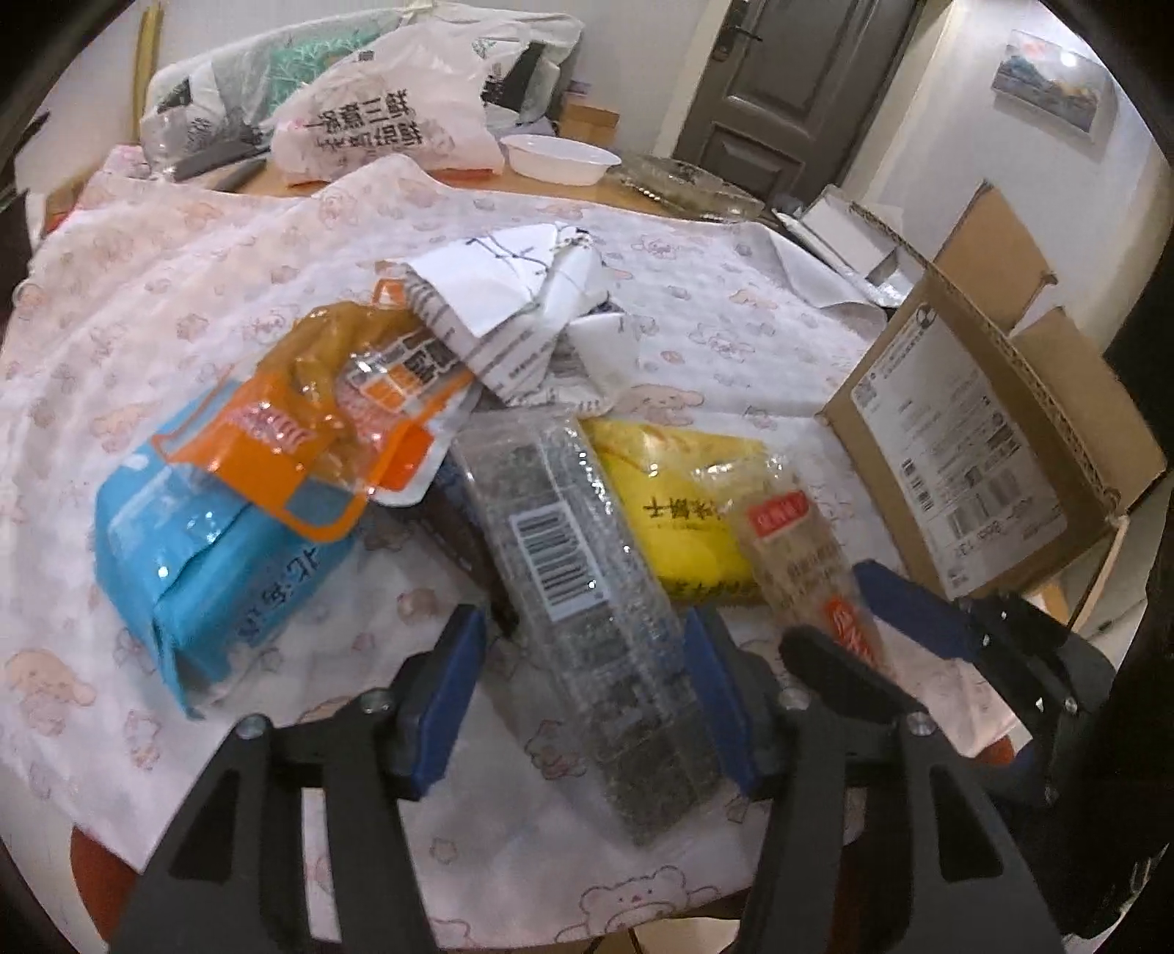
Q: the barcode at column 564, row 571 how wide
A: Approximately 1.8 centimeters.
Q: How far off is the yellow snack pack at column 687, row 541 from the blue pack at column 202, row 574?
A: Approximately 14.0 centimeters.
Q: Measure the straight-line distance from the white bowl at column 556, row 160 to the barcode at column 564, row 571.
A: Approximately 45.6 centimeters.
Q: How far is the barcode at column 564, row 571 from me, looking through this camera?
A: Approximately 12.0 centimeters.
Q: Find the depth of the blue pack at column 202, row 574.
A: Approximately 7.5 centimeters.
Q: Is it the yellow snack pack at column 687, row 541 or the white bowl that's closer to the camera?
A: The yellow snack pack.
